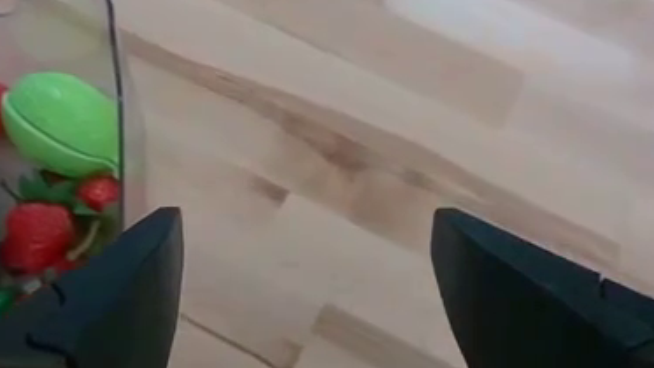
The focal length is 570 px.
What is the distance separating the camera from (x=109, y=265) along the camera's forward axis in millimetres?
78

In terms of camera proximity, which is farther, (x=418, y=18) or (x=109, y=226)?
(x=418, y=18)

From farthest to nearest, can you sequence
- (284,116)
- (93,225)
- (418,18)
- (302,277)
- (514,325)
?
(418,18) > (284,116) > (302,277) > (93,225) > (514,325)

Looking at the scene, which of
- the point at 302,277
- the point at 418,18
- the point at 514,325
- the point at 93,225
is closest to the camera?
the point at 514,325

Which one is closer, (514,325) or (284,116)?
(514,325)

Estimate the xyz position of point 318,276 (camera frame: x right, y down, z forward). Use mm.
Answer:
(-6, 49, 314)

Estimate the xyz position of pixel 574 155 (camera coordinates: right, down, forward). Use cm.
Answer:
(14.2, -1.8, 34.4)

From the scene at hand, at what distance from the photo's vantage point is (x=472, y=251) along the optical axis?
94 millimetres

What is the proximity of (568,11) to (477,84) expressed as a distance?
8.1cm

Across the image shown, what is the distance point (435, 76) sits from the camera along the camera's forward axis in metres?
0.349

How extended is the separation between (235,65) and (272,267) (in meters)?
0.122

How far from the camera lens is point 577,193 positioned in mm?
339

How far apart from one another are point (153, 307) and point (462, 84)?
297mm

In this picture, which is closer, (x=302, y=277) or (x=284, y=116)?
(x=302, y=277)

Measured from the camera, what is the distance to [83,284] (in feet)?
0.233

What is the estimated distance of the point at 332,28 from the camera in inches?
13.79

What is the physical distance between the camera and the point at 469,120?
1.129ft

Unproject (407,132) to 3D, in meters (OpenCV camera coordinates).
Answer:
(0.046, -0.031, 0.339)

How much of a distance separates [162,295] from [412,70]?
0.286 metres

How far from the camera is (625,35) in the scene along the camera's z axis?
0.366m

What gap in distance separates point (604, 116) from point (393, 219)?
143mm

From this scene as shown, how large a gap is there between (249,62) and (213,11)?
43mm

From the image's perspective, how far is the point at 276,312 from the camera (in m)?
0.308
